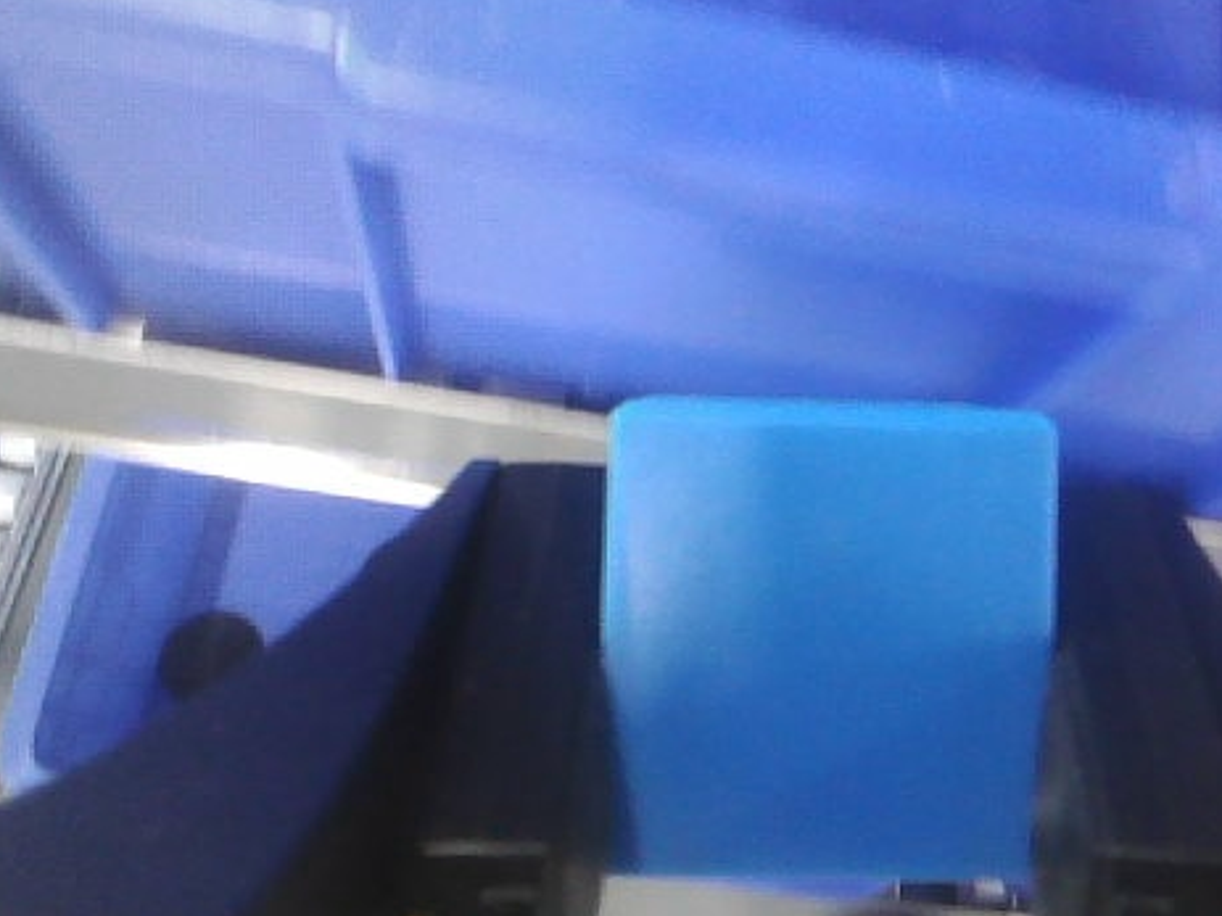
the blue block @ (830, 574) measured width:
3.3 cm
